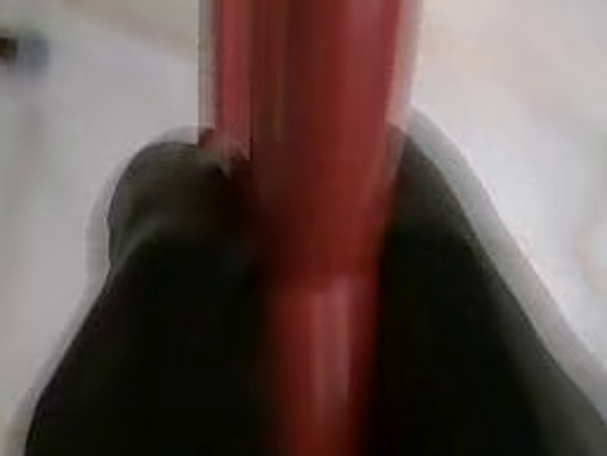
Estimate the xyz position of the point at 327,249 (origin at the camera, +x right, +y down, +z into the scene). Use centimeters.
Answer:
(0.1, 0.1, 6.5)

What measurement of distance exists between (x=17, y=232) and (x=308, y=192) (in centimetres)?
58.6

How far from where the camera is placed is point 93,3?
635 millimetres

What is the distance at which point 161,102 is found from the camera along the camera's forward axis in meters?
0.64

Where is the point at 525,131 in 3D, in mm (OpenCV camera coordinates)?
(147, -67, 670)

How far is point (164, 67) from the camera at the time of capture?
63.7cm

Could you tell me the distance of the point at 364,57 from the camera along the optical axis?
6.2 cm

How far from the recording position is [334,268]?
6.6 centimetres

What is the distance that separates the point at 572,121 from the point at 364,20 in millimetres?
641

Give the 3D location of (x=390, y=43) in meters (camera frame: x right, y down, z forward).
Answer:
(0.006, -0.012, 0.063)

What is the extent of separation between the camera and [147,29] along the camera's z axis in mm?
638

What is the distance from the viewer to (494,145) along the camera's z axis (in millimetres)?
666

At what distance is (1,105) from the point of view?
2.042 ft

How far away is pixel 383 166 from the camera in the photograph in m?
0.07
